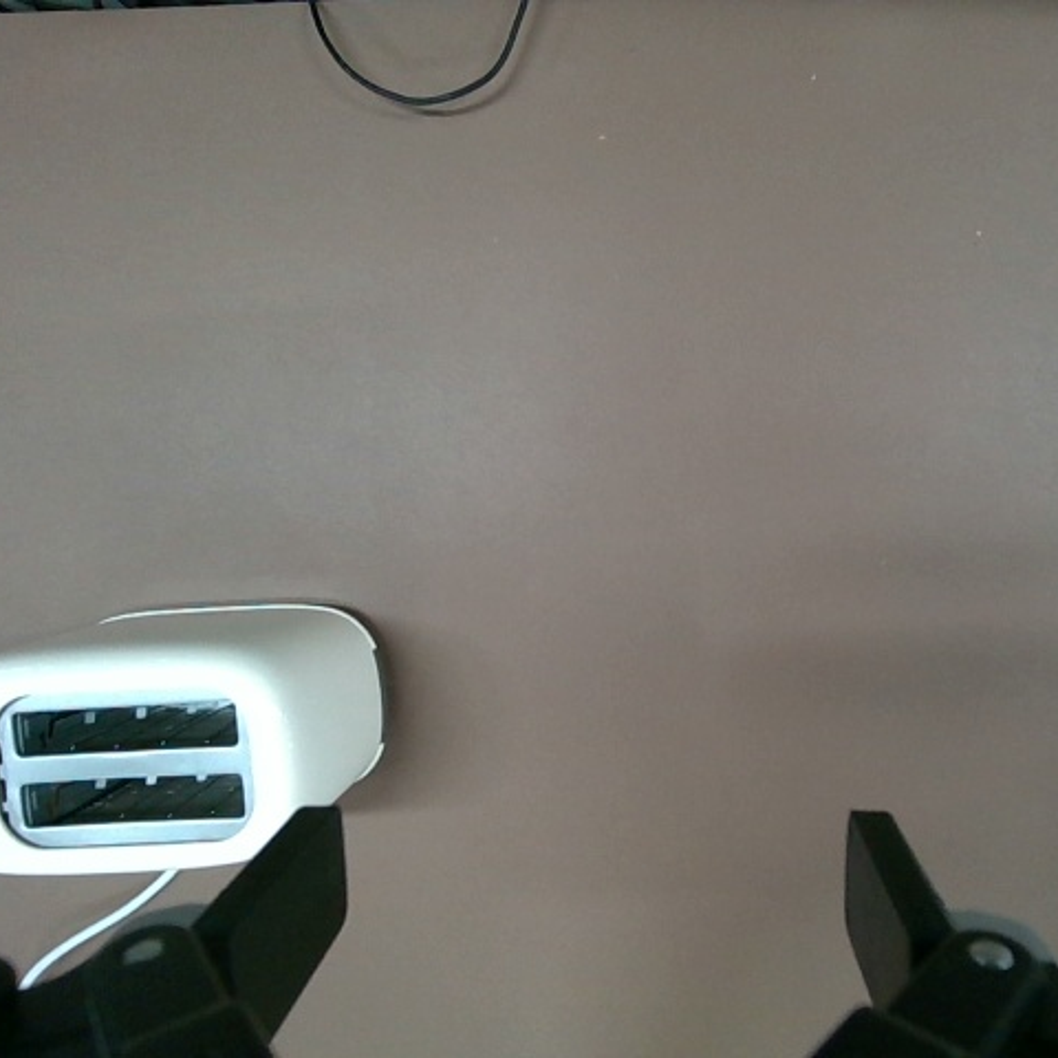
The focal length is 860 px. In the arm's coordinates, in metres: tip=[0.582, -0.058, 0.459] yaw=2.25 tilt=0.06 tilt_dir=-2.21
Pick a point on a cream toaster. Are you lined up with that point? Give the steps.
Cream toaster: pixel (146, 741)
Spot straight below the gripper: (646, 607)
Offset right in the image ≈ -0.289 m
Offset up in the image ≈ -0.059 m
Image right, in the arm's axes = (cos(yaw), sin(yaw)) = (cos(2.25), sin(2.25)) = (-0.628, 0.778)
Image up, in the arm's axes = (-sin(yaw), cos(yaw)) = (-0.778, -0.628)
Move = offset right * image right + offset up * image up = -0.289 * (-0.628, 0.778) + (-0.059) * (-0.778, -0.628) = (0.227, -0.188) m
Goal = tip + move = (0.582, -0.058) + (0.227, -0.188) = (0.809, -0.246) m
Length of the move = sqrt(0.227^2 + (-0.188)^2) = 0.295 m
Lined up (within 0.02 m)? 0.295 >= 0.02, so no
